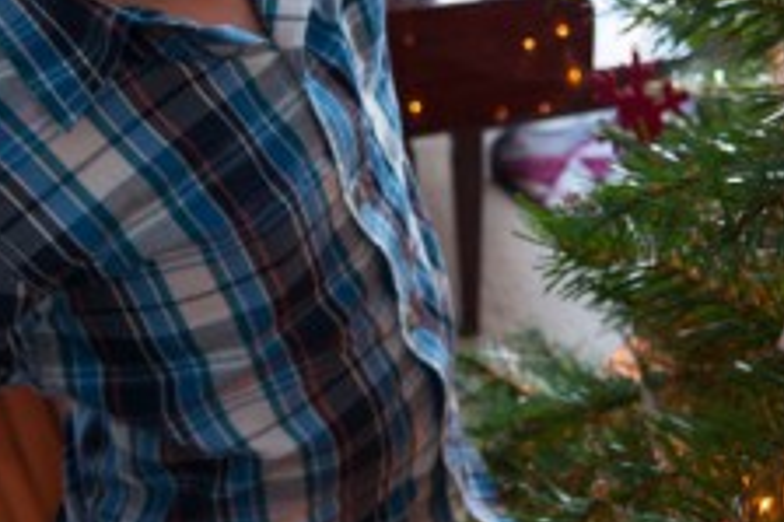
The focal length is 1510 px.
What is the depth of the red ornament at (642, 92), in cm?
79.0
